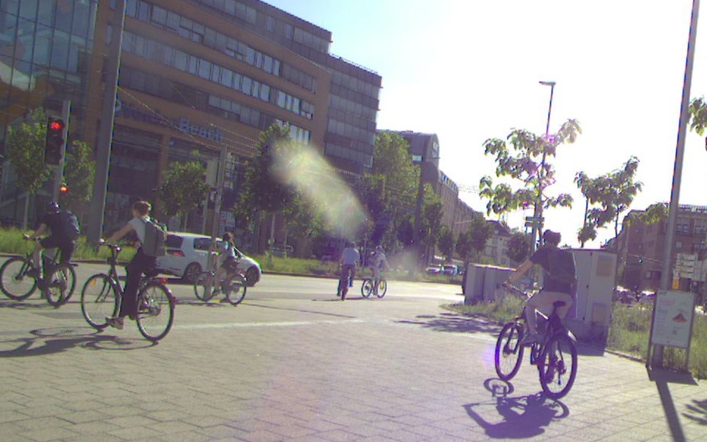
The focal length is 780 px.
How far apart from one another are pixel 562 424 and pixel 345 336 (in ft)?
20.7

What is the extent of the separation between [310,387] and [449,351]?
4.57 meters

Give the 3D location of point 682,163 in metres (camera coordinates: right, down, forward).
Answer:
(5.37, -0.94, 12.23)

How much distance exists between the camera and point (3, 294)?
580 inches

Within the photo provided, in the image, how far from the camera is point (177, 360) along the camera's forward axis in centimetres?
894

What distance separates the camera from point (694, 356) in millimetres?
12171

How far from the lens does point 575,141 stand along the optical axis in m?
24.1

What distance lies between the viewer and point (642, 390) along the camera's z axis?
947 centimetres

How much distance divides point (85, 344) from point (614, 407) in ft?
19.9

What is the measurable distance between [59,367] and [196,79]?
78.9 metres

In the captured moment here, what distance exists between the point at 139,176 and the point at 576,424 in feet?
252

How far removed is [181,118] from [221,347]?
75.2m

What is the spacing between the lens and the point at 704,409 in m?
8.41

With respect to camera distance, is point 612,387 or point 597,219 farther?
point 597,219

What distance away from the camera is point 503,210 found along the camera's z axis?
25053 mm

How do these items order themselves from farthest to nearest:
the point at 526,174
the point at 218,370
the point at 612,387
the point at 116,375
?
the point at 526,174 > the point at 612,387 > the point at 218,370 > the point at 116,375

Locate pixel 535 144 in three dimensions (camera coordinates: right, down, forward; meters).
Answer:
(5.43, -2.23, 22.98)

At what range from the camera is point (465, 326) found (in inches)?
677

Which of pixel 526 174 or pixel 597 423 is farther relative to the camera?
pixel 526 174

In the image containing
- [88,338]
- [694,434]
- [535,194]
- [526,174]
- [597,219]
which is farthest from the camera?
[597,219]

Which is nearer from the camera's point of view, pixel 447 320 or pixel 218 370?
pixel 218 370

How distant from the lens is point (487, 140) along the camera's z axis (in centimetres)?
2357

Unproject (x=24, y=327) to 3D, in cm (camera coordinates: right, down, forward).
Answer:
(-415, 134, 1093)
